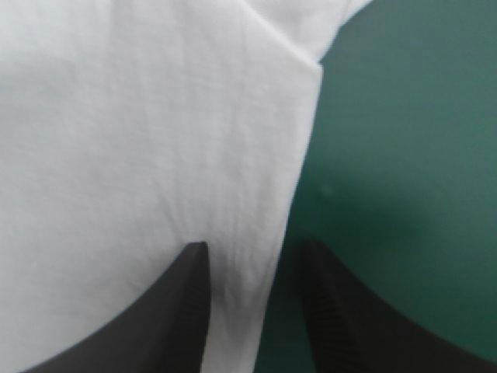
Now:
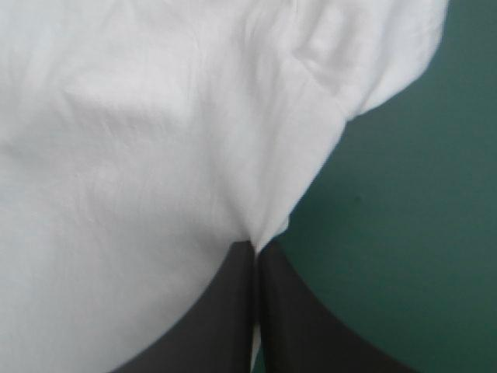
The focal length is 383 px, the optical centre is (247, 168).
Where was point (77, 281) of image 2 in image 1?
out of view
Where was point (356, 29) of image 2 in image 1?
out of view
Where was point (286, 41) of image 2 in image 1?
out of view
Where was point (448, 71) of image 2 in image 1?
out of view
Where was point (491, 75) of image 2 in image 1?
out of view
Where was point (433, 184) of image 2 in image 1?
[480, 163]
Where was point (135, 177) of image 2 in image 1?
out of view
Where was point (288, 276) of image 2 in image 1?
on the gripper
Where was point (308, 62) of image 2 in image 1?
out of view
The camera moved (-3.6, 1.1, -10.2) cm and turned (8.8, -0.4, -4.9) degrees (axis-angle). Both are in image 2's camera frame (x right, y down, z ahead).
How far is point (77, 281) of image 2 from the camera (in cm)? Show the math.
Match in image 1: out of view, so can't triangulate
Depth: about 20.9 cm
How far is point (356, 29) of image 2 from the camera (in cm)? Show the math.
Match in image 1: out of view, so can't triangulate
Depth: about 18.4 cm
